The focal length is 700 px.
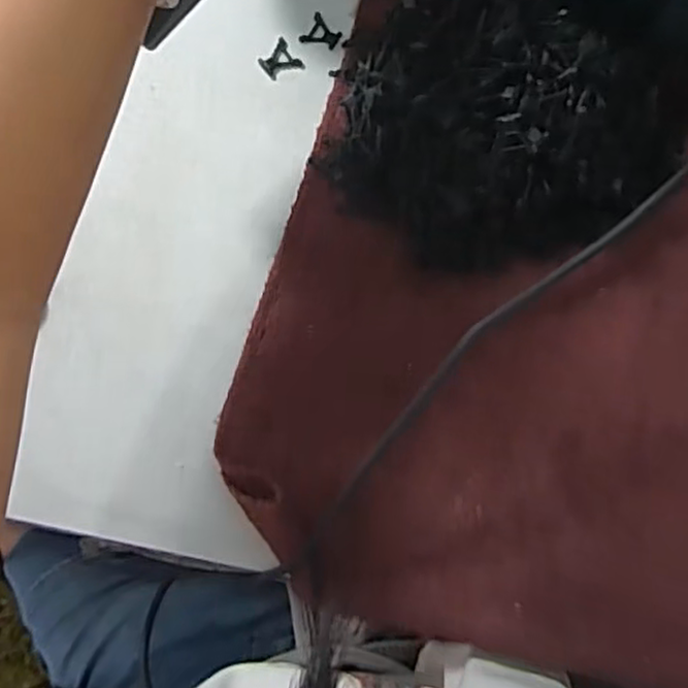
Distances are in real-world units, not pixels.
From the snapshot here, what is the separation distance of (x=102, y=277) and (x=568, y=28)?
0.270 meters

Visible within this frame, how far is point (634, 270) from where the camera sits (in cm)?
37.9

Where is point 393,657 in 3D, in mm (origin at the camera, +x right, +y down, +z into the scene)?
(30, 191, 452)

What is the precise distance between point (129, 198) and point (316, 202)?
104mm

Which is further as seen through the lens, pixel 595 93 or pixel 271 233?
pixel 271 233

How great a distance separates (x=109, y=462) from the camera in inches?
14.46

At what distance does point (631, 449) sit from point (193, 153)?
0.932 feet

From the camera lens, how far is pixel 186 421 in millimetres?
372

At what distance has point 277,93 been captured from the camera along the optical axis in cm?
38.8

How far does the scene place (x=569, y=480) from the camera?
367mm

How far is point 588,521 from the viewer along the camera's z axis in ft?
1.194

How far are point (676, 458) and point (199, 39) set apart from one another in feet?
1.144

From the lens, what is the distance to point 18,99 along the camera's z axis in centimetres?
20.3

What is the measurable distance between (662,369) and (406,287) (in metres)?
0.142

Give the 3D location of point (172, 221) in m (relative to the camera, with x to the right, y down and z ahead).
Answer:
(-0.095, -0.070, 0.380)

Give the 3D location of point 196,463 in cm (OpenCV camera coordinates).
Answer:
(-7.7, 6.0, 37.0)

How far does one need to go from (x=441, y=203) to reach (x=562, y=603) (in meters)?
0.207

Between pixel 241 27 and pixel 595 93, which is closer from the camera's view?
pixel 595 93

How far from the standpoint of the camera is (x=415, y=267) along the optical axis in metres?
0.367

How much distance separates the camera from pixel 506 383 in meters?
0.370
